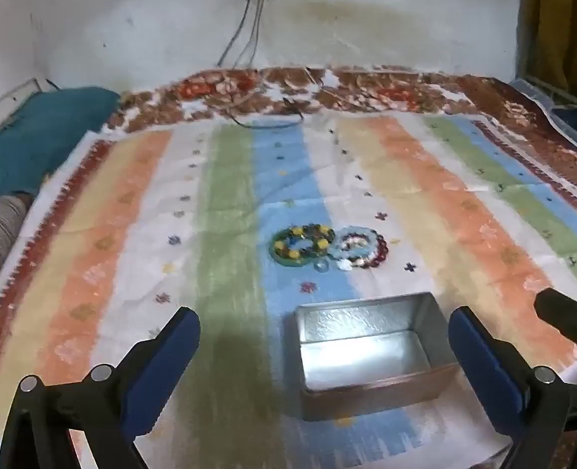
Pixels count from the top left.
From where the picture was taken, the spot at pixel [152, 346] is about 3.4 inches away.
For the spot at pixel [109, 10] versus the spot at pixel [102, 290], the deeper object is the spot at pixel [109, 10].
Seen from the camera, the spot at pixel [116, 62] lies further off than the spot at pixel [464, 385] by about 25.3 inches.
